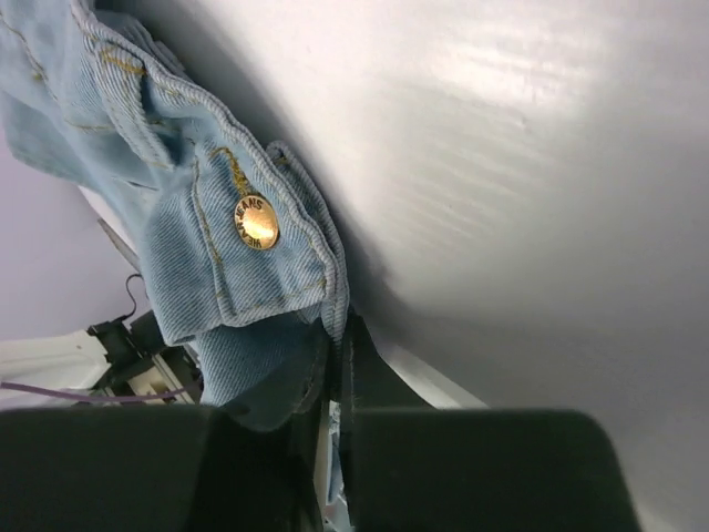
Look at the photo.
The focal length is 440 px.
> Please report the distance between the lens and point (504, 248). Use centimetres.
8.2 cm
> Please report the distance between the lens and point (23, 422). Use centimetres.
3.3 cm
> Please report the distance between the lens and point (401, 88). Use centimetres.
7.8 cm
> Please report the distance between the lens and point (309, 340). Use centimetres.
11.6 cm
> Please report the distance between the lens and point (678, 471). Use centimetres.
8.0 cm
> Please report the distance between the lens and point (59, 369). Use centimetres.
50.9 cm
